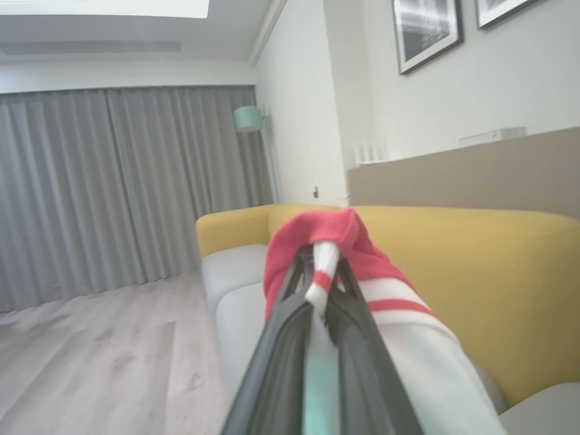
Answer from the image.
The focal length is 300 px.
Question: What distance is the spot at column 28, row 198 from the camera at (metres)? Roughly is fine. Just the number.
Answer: 3.10

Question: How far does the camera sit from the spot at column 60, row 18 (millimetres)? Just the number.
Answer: 2546

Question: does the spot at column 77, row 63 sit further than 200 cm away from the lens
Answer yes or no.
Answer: yes

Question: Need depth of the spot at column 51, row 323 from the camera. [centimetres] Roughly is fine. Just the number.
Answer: 250

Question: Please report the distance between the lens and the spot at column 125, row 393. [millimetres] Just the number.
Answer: 1375

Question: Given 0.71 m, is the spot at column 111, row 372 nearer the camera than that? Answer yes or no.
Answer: no

